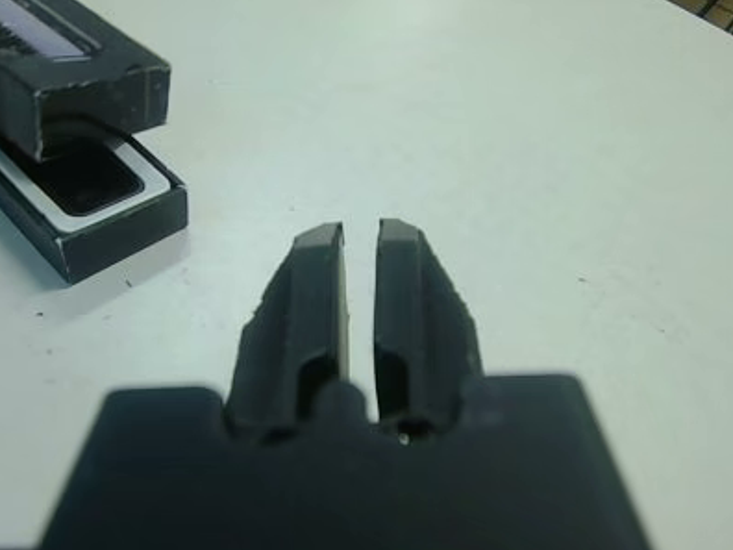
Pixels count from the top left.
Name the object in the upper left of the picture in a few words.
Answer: a partly open black box
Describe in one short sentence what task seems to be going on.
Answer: An empty gripper is over a white table, possibly about to handle a partly open black box.
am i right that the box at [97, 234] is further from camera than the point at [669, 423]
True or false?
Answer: False.
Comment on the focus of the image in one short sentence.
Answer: The image is somewhat soft, and the dark gripper body at the bottom is blurry.
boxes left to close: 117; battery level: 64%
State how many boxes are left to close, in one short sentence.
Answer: There are 117 boxes left to close.
